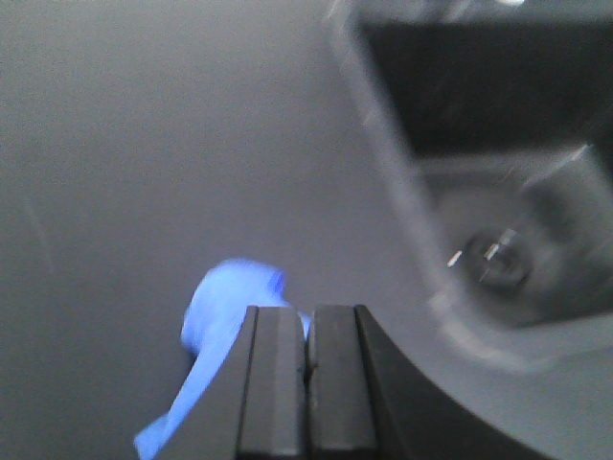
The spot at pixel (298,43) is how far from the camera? 19.0 inches
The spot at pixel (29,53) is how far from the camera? 16.8 inches
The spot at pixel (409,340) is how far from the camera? 12.1 inches
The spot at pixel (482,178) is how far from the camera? 30.7 inches
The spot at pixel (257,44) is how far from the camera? 18.6 inches
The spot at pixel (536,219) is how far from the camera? 28.1 inches
